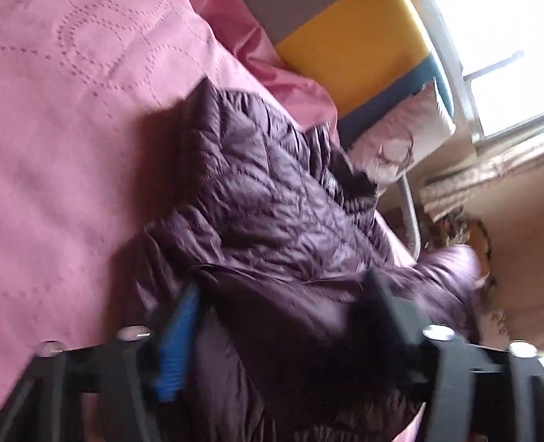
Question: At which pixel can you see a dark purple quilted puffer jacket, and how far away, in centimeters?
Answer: x=266, y=224, 23.7 cm

